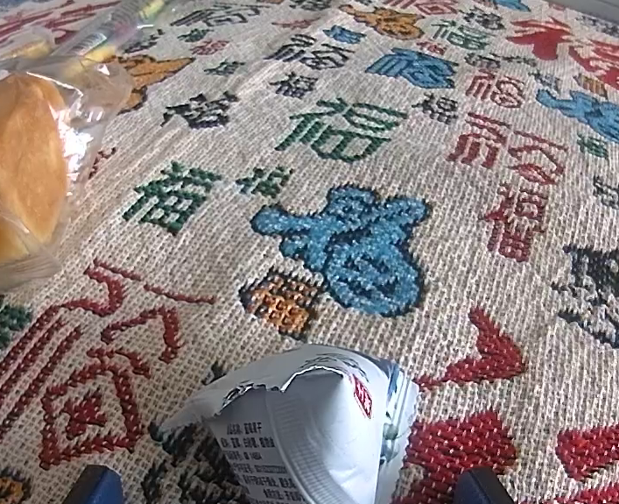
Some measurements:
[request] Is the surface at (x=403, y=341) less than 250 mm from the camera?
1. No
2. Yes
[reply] 2
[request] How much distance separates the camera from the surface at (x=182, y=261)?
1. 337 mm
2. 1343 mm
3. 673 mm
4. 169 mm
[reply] 4
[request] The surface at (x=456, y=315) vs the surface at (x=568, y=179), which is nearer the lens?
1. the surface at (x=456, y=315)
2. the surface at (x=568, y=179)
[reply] 1
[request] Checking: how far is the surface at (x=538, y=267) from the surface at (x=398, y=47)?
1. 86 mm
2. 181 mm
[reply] 2
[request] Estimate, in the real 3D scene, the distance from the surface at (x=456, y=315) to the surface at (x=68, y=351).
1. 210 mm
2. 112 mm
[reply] 2
